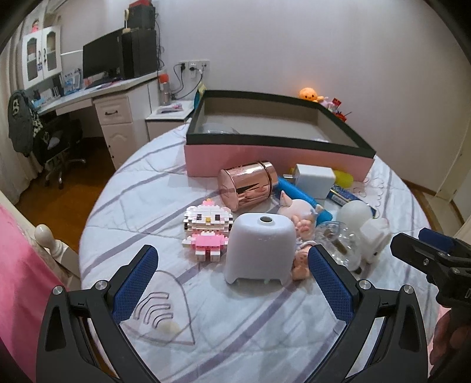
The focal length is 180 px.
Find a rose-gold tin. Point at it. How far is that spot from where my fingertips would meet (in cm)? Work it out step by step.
Where the fingertips would meet: at (230, 241), depth ≈ 13.1 cm
Rose-gold tin: at (244, 186), depth ≈ 17.3 cm
Forward = object depth − fingertip depth = 17.3 − 13.1 = 4.2 cm
Right of the fingertips ≈ 1.3 cm
Down from the fingertips ≈ -4.1 cm
Total distance = √(forward² + right² + down²) = √(4.2² + 1.3² + (-4.1)²) = 6.0 cm
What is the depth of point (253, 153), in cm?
20.8
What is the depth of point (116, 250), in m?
0.141
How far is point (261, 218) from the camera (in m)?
0.125
